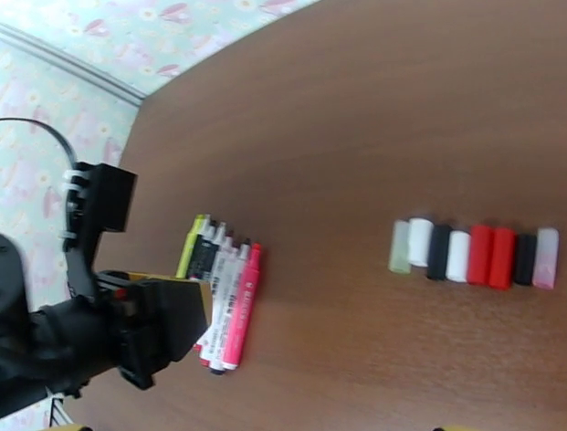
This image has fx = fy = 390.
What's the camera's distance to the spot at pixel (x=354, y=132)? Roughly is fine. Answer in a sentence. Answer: Measured from the camera, the spot at pixel (x=354, y=132) is 14 in away.
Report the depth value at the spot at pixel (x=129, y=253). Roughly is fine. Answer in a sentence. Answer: In this image, the depth of the spot at pixel (x=129, y=253) is roughly 23 in.
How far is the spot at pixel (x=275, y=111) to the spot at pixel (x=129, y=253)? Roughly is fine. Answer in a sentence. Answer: The distance of the spot at pixel (x=275, y=111) from the spot at pixel (x=129, y=253) is about 13 in.
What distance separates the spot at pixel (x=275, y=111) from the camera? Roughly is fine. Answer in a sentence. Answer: The scene depth at the spot at pixel (x=275, y=111) is 18 in.
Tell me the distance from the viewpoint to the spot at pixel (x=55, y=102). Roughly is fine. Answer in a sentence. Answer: The spot at pixel (x=55, y=102) has a depth from the camera of 28 in.
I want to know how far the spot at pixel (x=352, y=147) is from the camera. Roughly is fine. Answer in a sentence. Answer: Along the camera's viewing axis, the spot at pixel (x=352, y=147) is 14 in out.
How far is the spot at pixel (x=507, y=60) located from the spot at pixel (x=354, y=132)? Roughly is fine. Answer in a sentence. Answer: Measured point to point, the spot at pixel (x=507, y=60) and the spot at pixel (x=354, y=132) are 7 in apart.
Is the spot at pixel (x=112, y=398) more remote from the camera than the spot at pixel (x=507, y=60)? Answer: yes
